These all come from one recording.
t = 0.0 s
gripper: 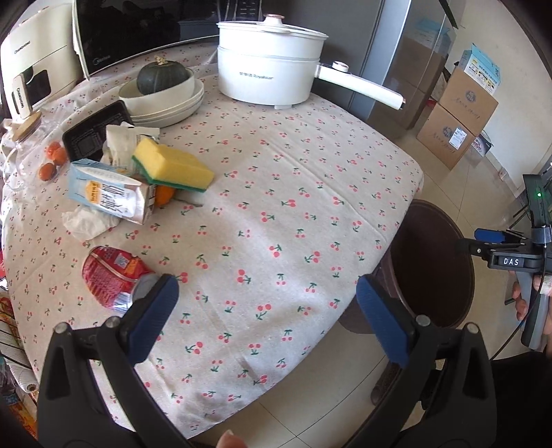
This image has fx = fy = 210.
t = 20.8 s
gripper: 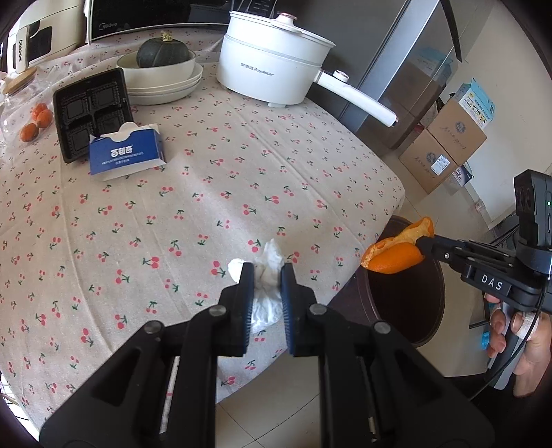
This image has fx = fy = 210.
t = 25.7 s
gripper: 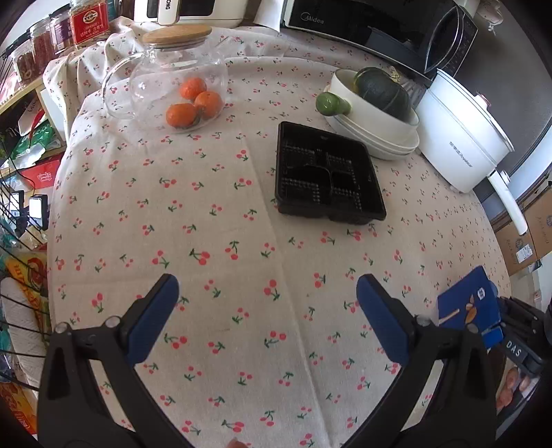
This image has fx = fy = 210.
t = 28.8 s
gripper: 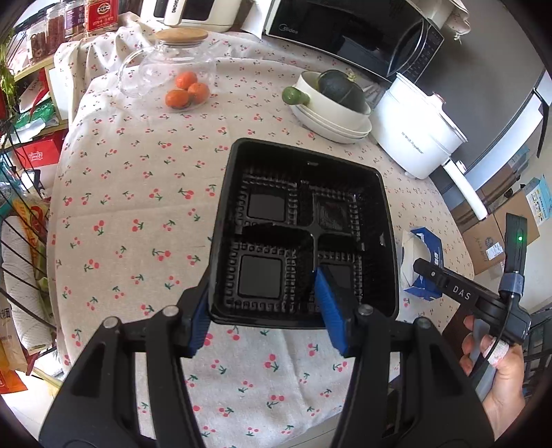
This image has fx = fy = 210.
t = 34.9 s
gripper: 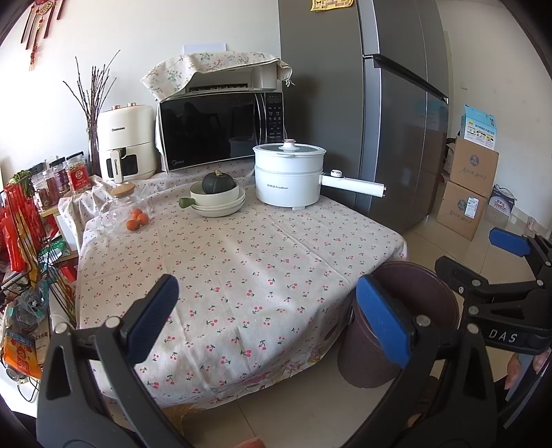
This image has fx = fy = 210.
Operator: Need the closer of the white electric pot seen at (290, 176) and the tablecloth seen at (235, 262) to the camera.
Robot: the tablecloth
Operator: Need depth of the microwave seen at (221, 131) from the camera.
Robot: 676 mm
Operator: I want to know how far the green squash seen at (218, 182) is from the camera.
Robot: 599 mm
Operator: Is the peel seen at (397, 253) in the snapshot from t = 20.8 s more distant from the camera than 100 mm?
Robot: yes
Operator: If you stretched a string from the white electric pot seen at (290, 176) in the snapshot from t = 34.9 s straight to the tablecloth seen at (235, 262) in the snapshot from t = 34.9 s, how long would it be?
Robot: 295 mm
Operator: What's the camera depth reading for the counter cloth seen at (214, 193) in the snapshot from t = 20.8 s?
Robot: 232 mm
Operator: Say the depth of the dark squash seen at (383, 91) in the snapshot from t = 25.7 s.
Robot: 221 mm
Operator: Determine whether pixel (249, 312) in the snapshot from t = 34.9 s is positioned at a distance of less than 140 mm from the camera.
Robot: no
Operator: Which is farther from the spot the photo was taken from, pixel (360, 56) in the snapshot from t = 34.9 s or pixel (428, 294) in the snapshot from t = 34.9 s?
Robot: pixel (360, 56) in the snapshot from t = 34.9 s
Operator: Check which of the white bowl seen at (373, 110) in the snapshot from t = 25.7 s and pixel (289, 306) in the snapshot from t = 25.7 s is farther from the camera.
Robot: the white bowl seen at (373, 110) in the snapshot from t = 25.7 s
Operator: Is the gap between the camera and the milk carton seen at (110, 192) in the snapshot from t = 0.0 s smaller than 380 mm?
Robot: yes
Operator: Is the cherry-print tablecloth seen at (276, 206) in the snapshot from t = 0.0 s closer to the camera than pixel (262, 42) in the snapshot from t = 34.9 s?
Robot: yes
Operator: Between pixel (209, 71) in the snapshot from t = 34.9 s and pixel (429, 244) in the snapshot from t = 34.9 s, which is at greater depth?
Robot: pixel (429, 244) in the snapshot from t = 34.9 s
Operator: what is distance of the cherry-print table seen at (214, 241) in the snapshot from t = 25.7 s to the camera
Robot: 178 mm
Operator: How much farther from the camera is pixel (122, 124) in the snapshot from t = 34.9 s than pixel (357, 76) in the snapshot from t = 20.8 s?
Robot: 112 mm
